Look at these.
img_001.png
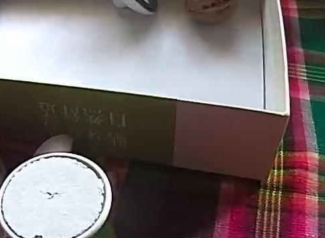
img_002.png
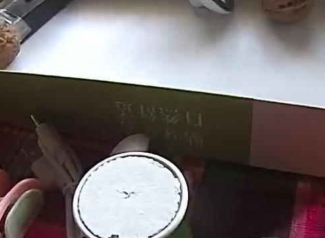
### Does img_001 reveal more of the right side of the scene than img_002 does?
Yes.

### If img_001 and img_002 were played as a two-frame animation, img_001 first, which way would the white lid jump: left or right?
Right.

